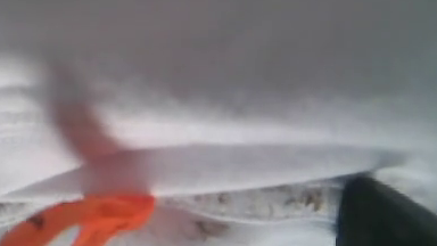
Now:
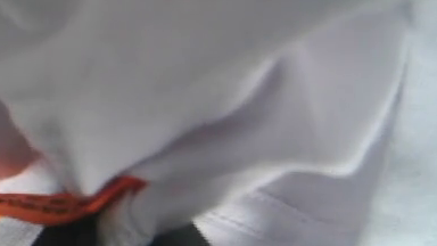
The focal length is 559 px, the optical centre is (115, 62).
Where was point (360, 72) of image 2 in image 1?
out of view
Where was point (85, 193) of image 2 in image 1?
moved
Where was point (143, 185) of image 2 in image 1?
moved
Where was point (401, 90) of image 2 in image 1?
out of view
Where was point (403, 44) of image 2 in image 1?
out of view
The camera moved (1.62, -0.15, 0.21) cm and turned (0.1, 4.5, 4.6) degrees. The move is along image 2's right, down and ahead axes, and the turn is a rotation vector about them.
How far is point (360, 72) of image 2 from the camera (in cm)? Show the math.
Match in image 1: out of view, so can't triangulate
Depth by eye ≈ 11.4 cm
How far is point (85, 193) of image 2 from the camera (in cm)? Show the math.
Match in image 1: it moved, so can't triangulate
Depth by eye ≈ 10.7 cm
